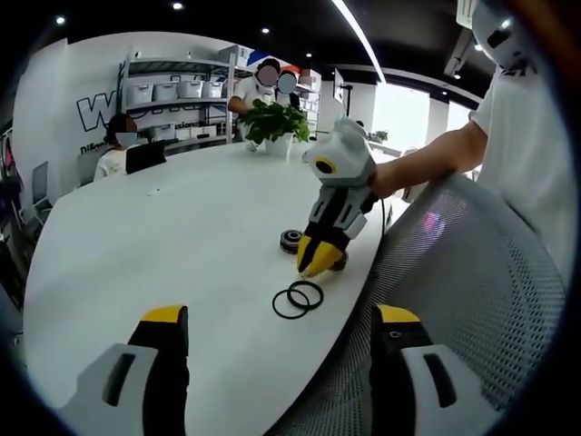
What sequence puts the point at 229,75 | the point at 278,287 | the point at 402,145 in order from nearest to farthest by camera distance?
the point at 278,287 → the point at 229,75 → the point at 402,145

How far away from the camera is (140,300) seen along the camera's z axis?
0.596 ft

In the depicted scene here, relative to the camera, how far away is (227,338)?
16.6 cm

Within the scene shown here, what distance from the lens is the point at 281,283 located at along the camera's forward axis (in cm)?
24.3

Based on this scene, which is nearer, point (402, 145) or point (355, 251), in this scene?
point (355, 251)

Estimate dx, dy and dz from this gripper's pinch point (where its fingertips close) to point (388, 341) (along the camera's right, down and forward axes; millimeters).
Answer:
(43, -3, -50)

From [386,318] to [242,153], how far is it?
1035mm

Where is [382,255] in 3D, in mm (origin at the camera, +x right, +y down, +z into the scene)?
(174, 63, 313)

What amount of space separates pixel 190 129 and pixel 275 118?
200.2 cm

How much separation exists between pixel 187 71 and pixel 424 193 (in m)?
3.15

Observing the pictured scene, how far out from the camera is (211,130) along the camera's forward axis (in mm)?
2472

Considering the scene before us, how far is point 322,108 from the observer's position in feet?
16.39

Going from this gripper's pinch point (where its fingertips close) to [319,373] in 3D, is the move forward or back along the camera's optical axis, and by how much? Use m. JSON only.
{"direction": "forward", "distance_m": 0.024}

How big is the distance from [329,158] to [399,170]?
14.2 cm

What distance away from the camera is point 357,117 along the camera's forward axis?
4.79 metres

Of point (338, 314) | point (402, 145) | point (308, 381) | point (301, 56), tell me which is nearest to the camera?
point (308, 381)

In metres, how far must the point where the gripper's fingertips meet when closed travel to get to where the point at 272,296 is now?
0.12

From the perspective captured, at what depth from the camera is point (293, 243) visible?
290 millimetres

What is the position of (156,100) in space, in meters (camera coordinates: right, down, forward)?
(-1.449, -1.345, 1.461)

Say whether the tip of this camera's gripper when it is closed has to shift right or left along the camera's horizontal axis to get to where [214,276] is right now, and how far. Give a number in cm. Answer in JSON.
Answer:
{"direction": "left", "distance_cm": 10.1}

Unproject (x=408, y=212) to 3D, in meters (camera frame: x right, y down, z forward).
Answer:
(0.245, -0.017, 0.331)

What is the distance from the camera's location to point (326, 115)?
5.03 m

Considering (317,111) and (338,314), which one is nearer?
(338,314)

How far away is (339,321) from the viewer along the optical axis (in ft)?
0.64

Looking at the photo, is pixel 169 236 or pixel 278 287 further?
pixel 169 236

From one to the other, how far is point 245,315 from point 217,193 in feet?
1.23

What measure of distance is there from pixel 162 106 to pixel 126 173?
1.77 metres
